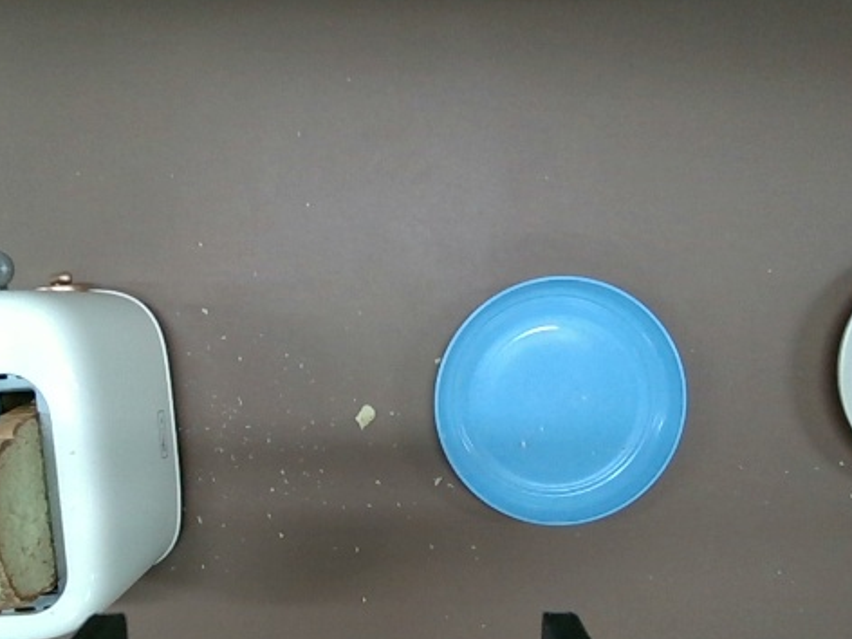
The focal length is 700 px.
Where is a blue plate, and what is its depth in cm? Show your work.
Position in the image: (560, 399)
Edges: (471, 491), (651, 311)
Size in pixels = sqrt((651 - 471)^2 + (491 - 311)^2) = 255 px
Physical size ≈ 20.1 cm
Depth = focal length * physical size / size in pixels = 700 * 20.1 / 255 = 55.2 cm
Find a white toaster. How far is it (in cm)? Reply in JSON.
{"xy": [114, 446], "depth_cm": 45.4}
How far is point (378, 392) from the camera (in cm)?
57.9
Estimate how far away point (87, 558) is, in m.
0.430
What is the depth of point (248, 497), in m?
0.588
